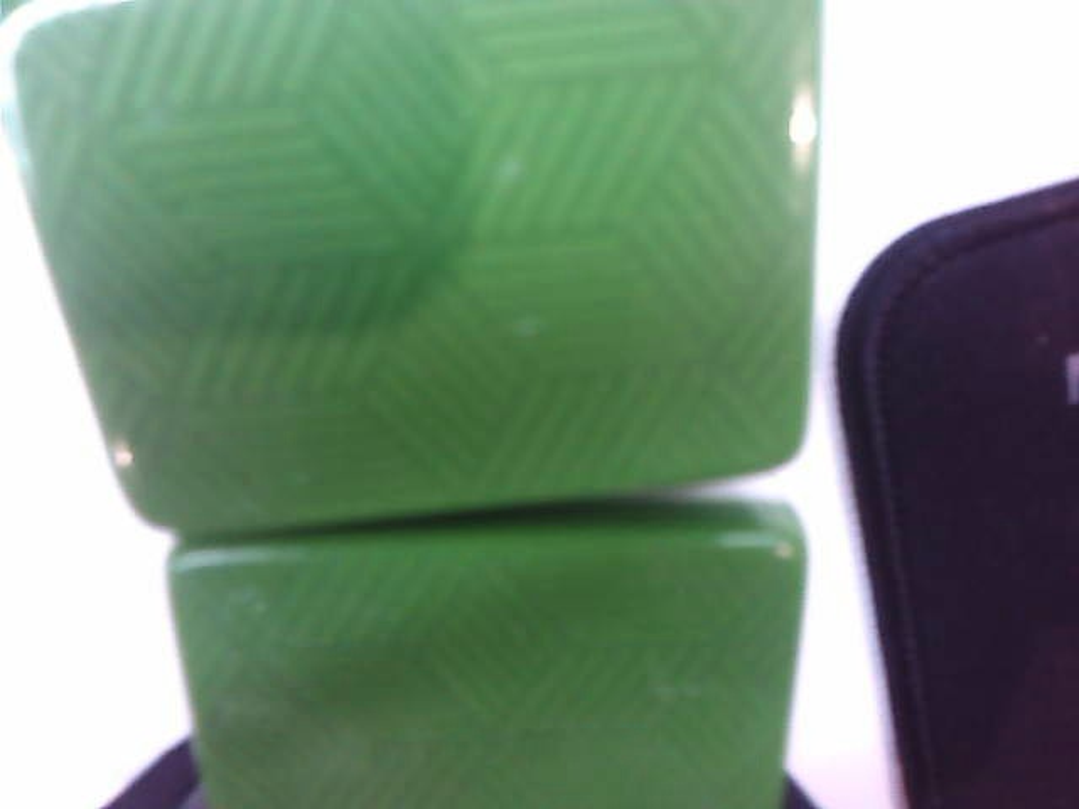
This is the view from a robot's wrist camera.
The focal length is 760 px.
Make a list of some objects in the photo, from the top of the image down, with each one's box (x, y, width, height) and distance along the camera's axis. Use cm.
green plastic box: [0, 0, 819, 533]; 4.3 cm
black mouse pad: [838, 184, 241, 625]; 8.8 cm
green plastic box: [172, 504, 632, 305]; 5.4 cm

